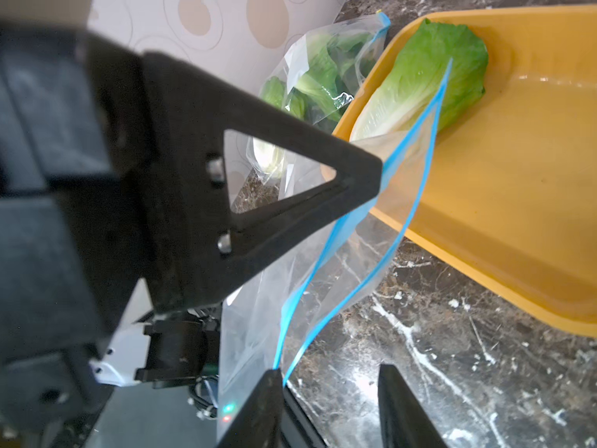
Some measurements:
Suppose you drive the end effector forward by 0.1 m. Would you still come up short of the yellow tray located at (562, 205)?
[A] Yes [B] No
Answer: [A]
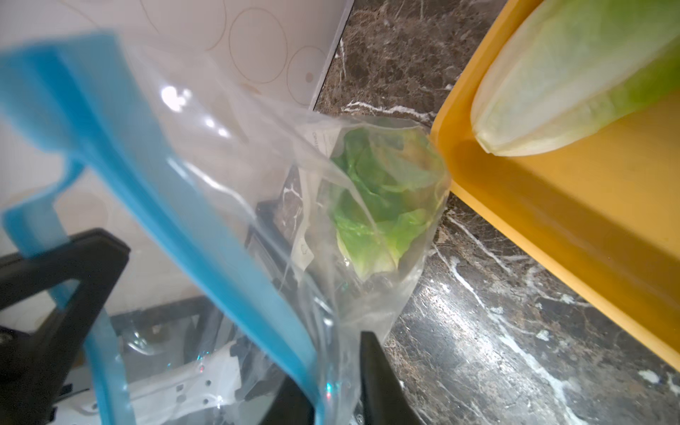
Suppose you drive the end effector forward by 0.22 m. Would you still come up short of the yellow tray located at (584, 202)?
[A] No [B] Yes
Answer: [A]
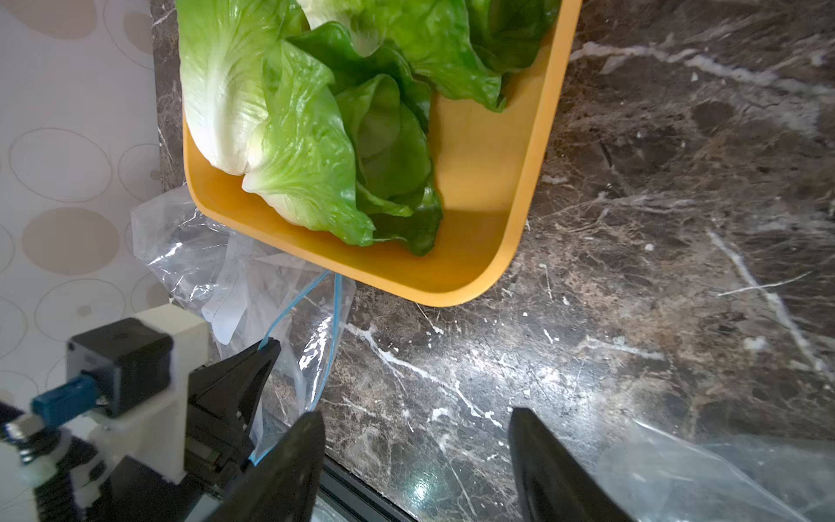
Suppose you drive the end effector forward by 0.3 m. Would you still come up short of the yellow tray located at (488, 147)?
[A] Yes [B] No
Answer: [B]
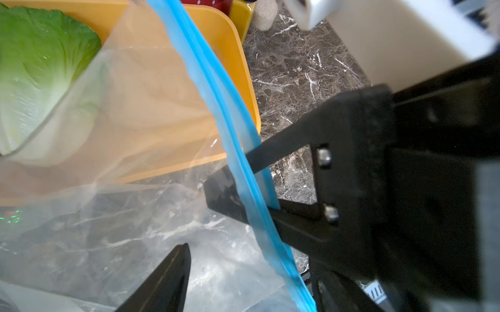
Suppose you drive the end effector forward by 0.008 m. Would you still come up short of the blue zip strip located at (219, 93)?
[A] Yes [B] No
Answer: [A]
